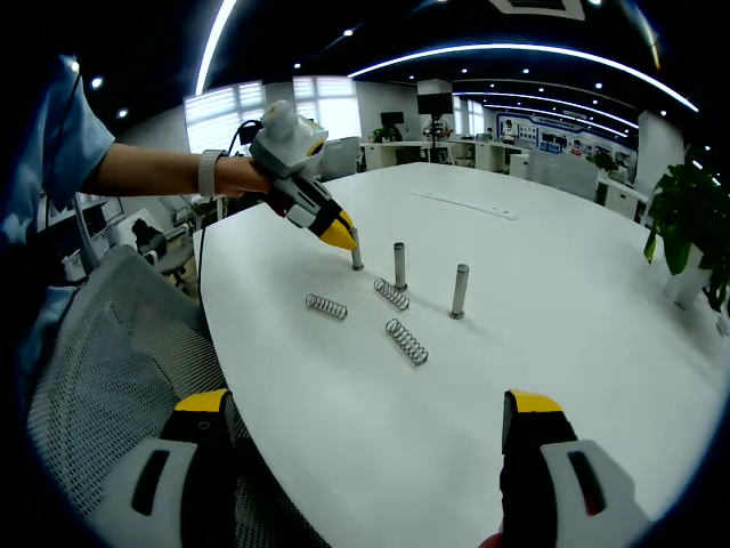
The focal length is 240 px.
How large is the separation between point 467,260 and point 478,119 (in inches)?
319.61

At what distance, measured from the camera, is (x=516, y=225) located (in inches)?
16.80

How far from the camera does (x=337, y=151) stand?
8.316 feet

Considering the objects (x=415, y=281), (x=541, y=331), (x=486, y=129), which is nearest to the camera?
(x=541, y=331)

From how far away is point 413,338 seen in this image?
0.215 meters

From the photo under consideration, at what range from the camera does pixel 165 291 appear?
9.99 inches

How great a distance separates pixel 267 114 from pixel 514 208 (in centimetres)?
57.9

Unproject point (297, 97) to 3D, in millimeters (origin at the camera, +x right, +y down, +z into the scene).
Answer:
(-1450, -3683, 3605)

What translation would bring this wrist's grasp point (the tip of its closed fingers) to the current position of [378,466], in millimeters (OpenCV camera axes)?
(2, 65, 4)

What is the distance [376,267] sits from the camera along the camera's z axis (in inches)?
13.28

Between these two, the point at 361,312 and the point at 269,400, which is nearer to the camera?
the point at 269,400

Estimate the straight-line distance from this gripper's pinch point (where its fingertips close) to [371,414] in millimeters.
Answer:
57

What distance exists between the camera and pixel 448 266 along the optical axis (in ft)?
1.061

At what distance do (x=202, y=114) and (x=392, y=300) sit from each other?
15.848 feet

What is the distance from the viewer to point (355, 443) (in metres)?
0.146

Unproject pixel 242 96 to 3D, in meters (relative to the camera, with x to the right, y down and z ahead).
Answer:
(-2.343, -3.412, 2.962)

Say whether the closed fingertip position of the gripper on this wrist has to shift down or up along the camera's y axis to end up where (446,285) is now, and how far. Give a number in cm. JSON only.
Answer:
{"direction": "up", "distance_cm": 5.7}

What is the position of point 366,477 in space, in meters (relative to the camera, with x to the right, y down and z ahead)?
(-0.002, 0.132, 0.123)

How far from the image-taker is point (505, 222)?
444 mm

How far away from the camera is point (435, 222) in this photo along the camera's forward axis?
0.460 metres

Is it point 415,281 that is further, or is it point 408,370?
point 415,281

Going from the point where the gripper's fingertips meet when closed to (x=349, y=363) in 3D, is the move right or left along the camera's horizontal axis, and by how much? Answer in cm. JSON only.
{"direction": "left", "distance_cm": 2.2}

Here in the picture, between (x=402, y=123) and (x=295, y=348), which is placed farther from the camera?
(x=402, y=123)

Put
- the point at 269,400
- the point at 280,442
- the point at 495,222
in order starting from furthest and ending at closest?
the point at 495,222
the point at 269,400
the point at 280,442

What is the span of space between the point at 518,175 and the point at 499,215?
2.335 meters

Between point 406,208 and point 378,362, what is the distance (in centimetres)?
42.0

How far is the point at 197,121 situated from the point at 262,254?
4.537 m
